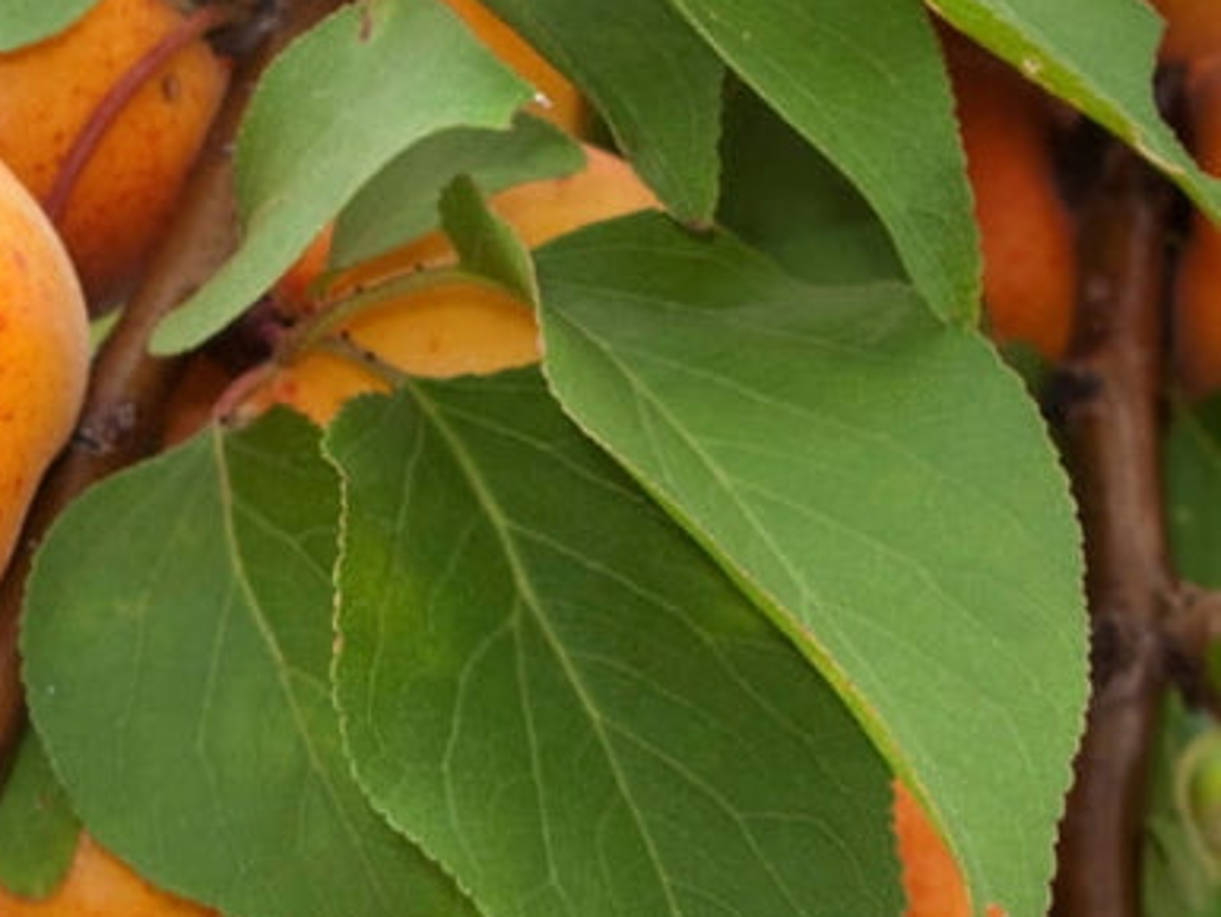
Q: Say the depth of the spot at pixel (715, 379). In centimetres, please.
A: approx. 35.3 centimetres
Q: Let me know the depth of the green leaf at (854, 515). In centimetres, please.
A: approx. 34.2 centimetres
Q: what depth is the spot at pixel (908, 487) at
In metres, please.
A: approx. 0.346 metres
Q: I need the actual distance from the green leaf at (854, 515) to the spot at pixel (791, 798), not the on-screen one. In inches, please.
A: approx. 0.8 inches
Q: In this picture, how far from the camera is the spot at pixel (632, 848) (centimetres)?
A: approx. 34.3 centimetres
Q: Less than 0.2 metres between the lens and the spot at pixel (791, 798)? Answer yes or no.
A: no
